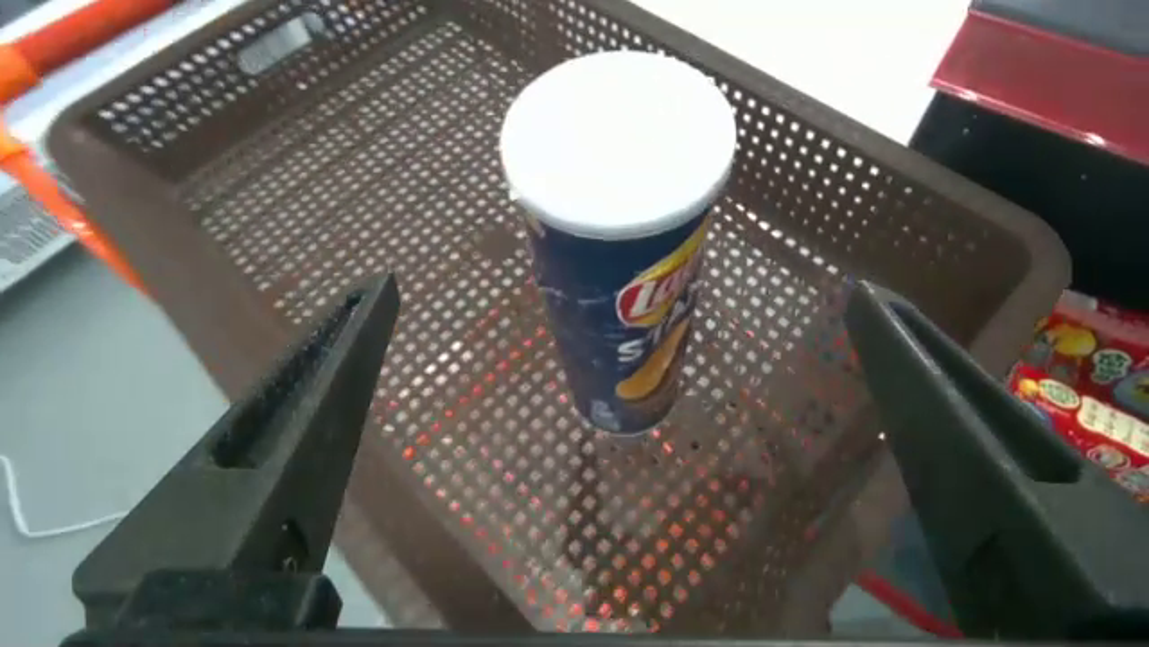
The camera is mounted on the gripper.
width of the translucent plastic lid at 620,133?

around 7.1 cm

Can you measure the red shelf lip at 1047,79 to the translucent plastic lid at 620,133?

around 29.0 cm

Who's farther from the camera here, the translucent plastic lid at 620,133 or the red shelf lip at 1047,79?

the red shelf lip

